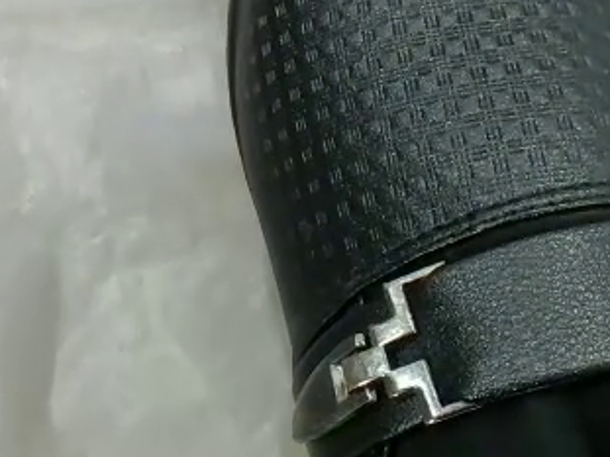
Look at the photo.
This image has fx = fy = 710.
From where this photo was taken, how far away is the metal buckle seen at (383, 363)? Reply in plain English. Somewhere near 0.095m.
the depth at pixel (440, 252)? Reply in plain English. 0.095m.
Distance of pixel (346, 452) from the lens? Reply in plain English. That's 0.098m.
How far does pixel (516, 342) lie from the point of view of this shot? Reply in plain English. 0.088m from the camera.
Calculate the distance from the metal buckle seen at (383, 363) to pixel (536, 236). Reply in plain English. Roughly 0.027m.
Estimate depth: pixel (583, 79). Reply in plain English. 0.098m.
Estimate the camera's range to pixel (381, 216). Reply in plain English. Roughly 0.100m.
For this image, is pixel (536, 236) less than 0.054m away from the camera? no
